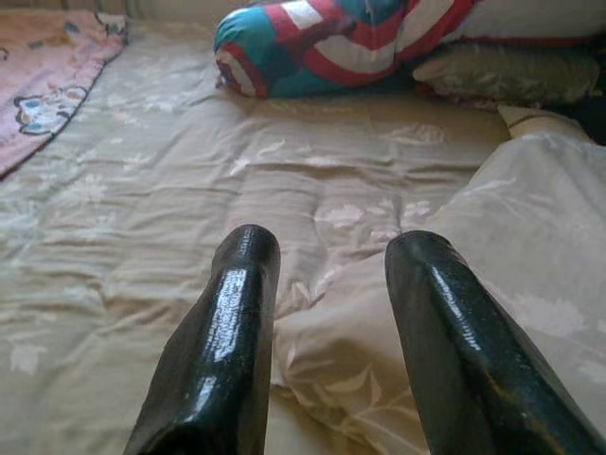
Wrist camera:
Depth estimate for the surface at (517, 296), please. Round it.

About 36 centimeters

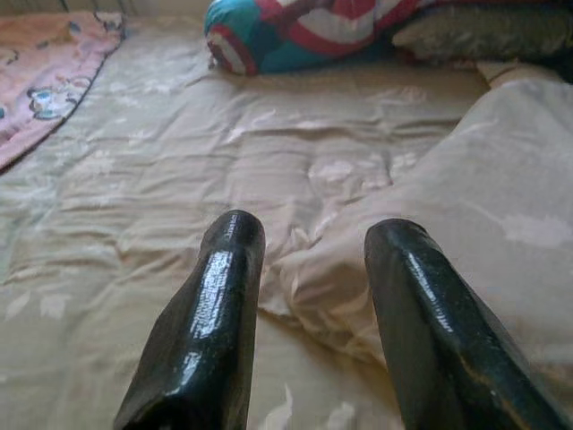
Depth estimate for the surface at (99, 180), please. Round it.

About 60 centimeters

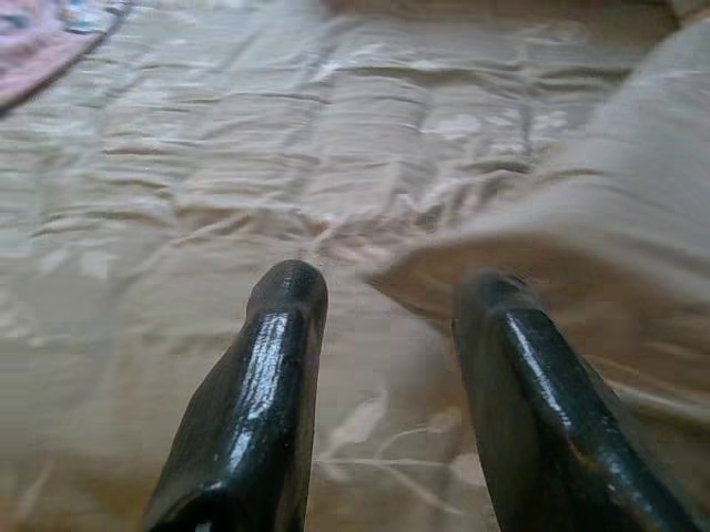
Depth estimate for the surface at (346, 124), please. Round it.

About 57 centimeters

